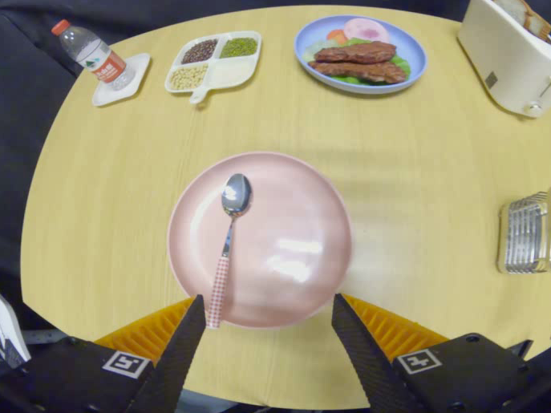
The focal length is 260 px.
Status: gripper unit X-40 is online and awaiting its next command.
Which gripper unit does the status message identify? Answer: X-40
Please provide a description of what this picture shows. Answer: The picture shows a two-fingered gripper above a light wooden table set with tableware, food items, a bottle and a white appliance.
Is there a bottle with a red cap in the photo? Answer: Yes, there is.
How far away from the viewer does the spoon near (230, 241) sit? Report lengths in millimeters. Number only. Answer: 289
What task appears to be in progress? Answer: Handling a spoon on a plate
Is point (350, 370) nearer the camera than the round wooden bench near (435, 137), or is it the reverse? Answer: point (350, 370)
